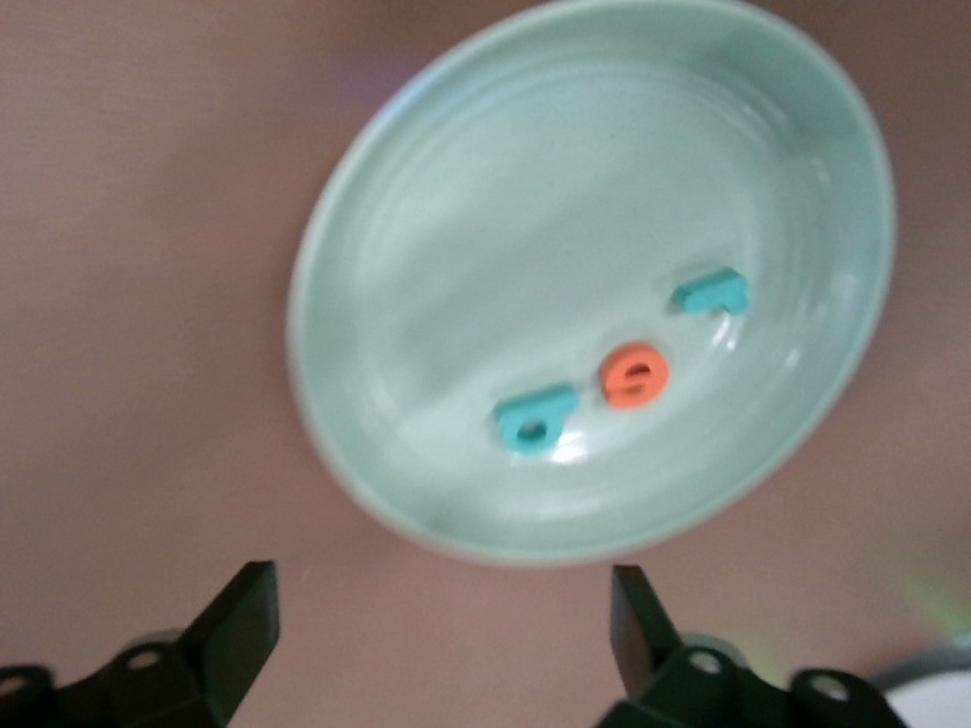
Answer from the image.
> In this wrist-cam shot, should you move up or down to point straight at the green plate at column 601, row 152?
Up
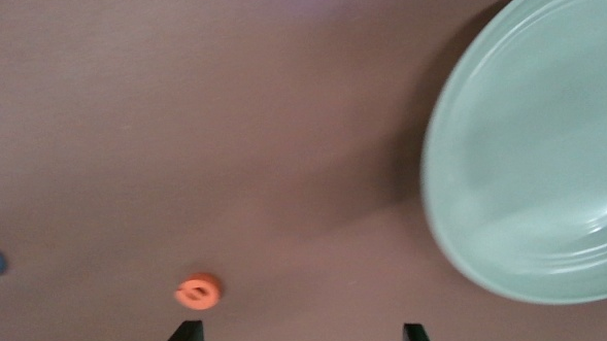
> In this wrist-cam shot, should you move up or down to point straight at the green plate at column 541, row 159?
Up
